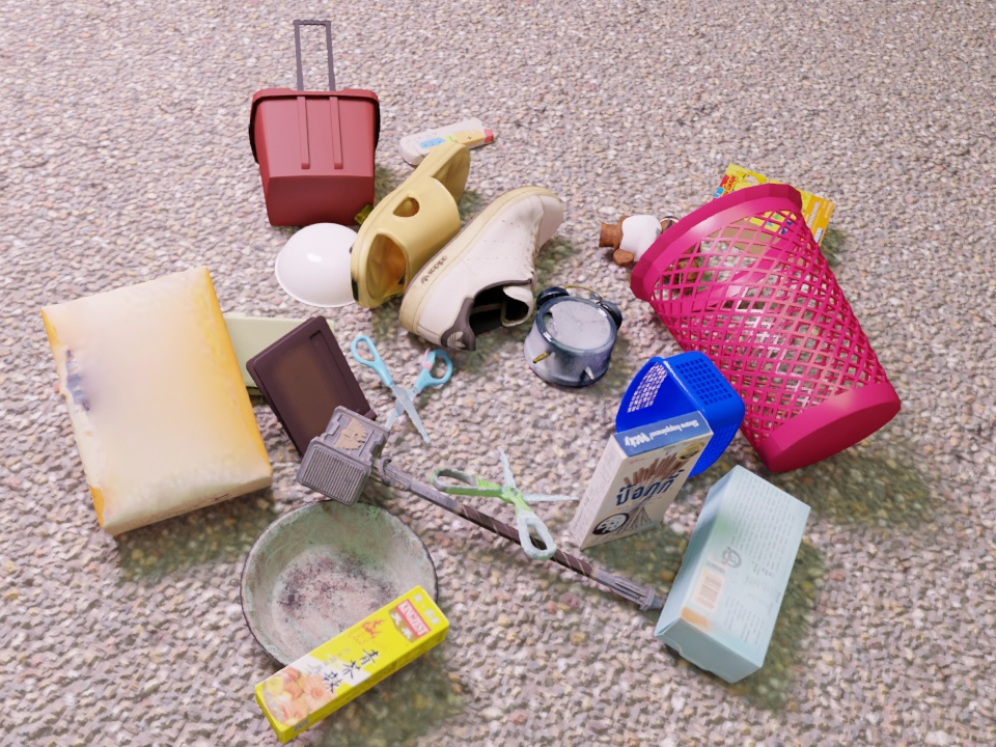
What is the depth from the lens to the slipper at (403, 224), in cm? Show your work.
Edges: (470, 156), (352, 290)
Physical size across the view ≈ 18.7 cm
Size in pixels = √((470 - 352)² + (290 - 156)²) = 179 px
Focal length ≈ 950 px
Depth = focal length · physical size / size in pixels = 950 · 18.7 / 179 = 99.2 cm
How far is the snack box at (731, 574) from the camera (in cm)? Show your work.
Edges: (771, 483), (700, 668)
Physical size across the view ≈ 16.8 cm
Size in pixels = √((771 - 700)² + (668 - 483)²) = 198 px
Depth = focal length · physical size / size in pixels = 950 · 16.8 / 198 = 80.6 cm
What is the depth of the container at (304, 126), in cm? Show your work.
Edges: (313, 19), (313, 224)
Physical size across the view ≈ 22.8 cm
Size in pixels = 224 - 19 = 205 px
Depth = focal length · physical size / size in pixels = 950 · 22.8 / 205 = 105.7 cm
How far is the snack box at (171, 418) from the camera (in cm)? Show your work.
Edges: (125, 287), (190, 512)
Physical size across the view ≈ 19.8 cm
Size in pixels = √((190 - 125)² + (512 - 287)²) = 234 px
Depth = focal length · physical size / size in pixels = 950 · 19.8 / 234 = 80.4 cm
